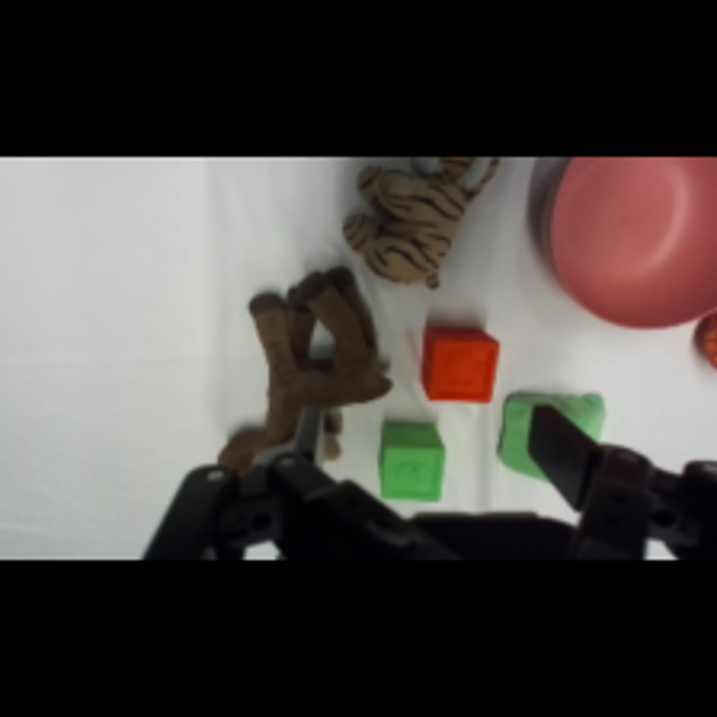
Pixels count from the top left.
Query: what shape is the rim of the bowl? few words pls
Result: Round
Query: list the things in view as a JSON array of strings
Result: ["striped plush toy", "brown plush toy", "pink bowl", "red cube", "green cube", "light green object partly behind a gripper finger", "red-orange object at the right edge", "black gripper fingers", "white cloth surface"]
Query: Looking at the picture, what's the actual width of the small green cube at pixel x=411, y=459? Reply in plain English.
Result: The physical width of the small green cube at pixel x=411, y=459 comes out to 61mm.
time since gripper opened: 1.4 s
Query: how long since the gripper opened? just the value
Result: 1.4 s
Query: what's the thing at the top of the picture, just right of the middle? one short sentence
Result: It's a plush toy with dark tiger-like stripes.
